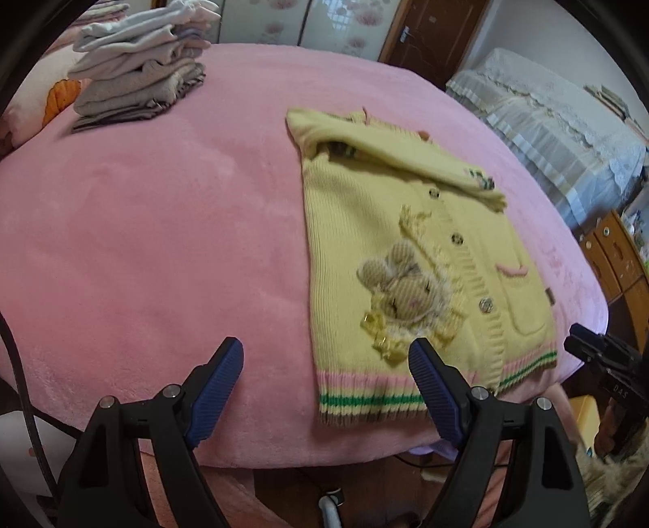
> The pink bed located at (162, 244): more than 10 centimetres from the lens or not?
yes
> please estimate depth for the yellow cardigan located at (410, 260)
approx. 16 centimetres
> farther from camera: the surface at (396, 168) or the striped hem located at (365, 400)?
the surface at (396, 168)
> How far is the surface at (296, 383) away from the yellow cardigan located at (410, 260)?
approx. 11 centimetres
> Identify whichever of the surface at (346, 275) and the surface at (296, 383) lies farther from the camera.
the surface at (346, 275)
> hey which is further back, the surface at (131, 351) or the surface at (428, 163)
the surface at (428, 163)
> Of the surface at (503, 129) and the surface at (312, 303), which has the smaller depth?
the surface at (312, 303)
